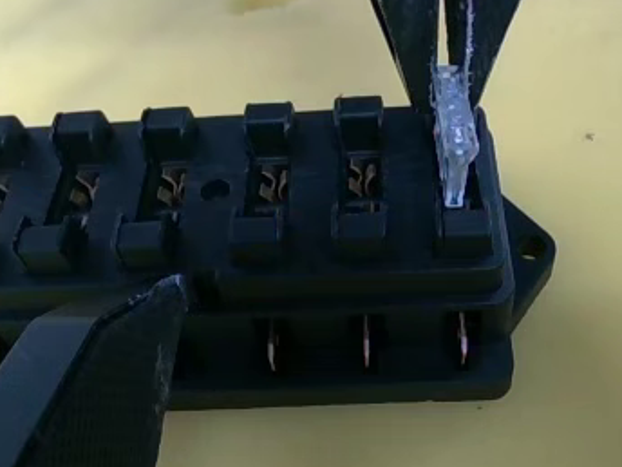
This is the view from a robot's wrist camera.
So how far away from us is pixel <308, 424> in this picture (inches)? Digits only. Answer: 4.3
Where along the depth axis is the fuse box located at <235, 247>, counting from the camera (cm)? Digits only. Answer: 9.7
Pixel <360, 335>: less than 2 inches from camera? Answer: no
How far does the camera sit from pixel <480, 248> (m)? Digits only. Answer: 0.093
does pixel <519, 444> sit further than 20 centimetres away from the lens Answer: no
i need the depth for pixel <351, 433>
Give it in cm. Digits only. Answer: 10.8
